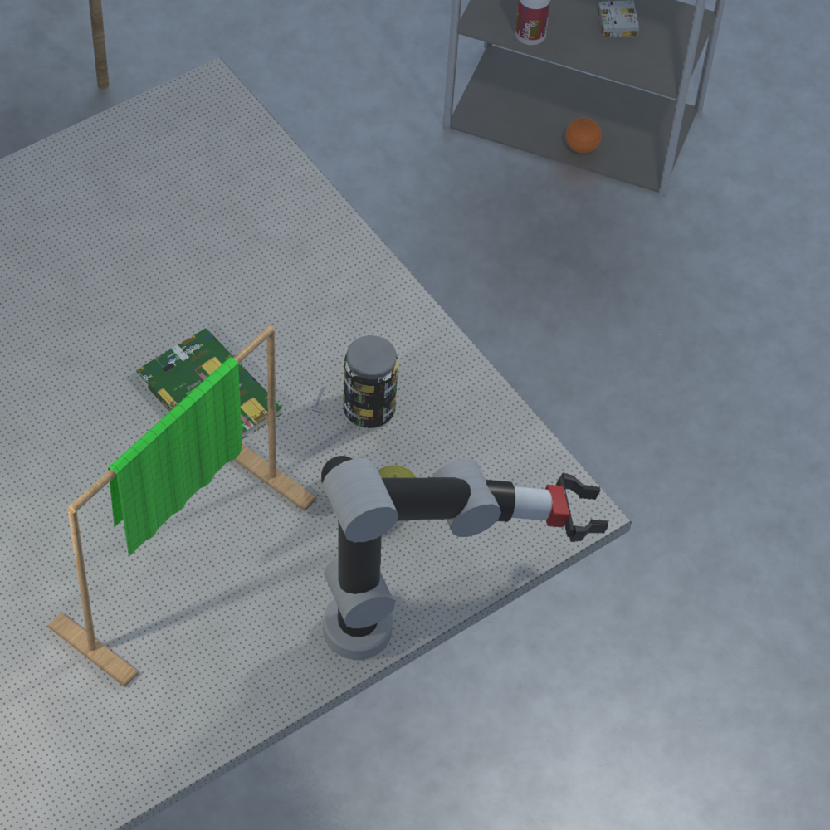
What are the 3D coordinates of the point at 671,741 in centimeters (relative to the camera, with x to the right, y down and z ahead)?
(50.2, 63.8, 446.0)

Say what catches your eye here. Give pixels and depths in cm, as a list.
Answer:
- jar (370, 382): 364.1 cm

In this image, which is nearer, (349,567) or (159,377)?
(349,567)

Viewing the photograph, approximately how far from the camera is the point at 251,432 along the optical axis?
3733 mm

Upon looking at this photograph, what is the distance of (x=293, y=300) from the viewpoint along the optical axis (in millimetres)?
3896

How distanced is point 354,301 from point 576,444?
1.089 m

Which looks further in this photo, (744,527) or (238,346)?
(744,527)

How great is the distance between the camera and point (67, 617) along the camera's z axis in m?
3.505

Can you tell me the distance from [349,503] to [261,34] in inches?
101.50

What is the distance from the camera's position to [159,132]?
161.66 inches

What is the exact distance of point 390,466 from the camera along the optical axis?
11.884ft

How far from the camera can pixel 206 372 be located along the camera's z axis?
3.778m

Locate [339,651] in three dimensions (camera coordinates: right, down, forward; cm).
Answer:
(-11.5, 36.0, 348.5)

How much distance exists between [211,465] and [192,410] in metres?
0.166

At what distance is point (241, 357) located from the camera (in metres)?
3.322

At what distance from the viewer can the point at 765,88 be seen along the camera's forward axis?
18.008ft

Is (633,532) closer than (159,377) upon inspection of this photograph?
No

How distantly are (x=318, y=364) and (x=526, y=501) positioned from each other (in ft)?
1.754
